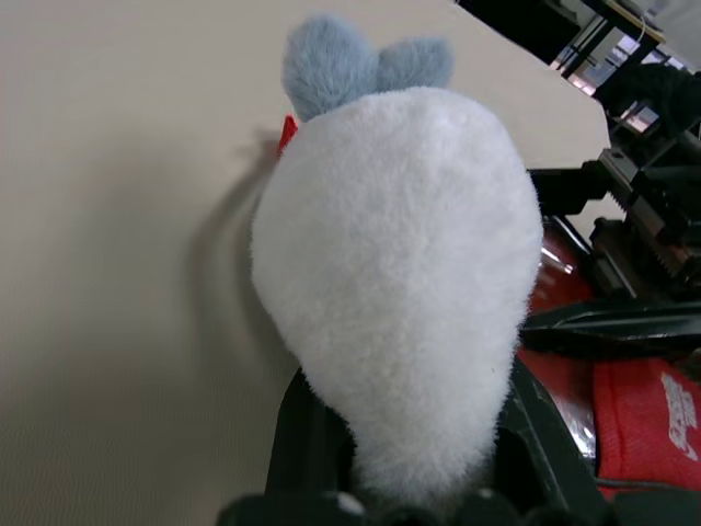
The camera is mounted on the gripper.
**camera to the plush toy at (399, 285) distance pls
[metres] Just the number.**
0.057

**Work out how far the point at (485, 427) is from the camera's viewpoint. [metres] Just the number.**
0.061

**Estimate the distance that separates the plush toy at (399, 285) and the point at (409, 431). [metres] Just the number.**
0.019

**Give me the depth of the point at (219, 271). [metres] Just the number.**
0.145

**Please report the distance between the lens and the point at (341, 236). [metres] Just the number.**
0.060

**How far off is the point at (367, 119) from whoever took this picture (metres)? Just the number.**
0.066

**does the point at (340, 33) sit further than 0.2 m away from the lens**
no

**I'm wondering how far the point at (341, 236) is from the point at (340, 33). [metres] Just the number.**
0.044

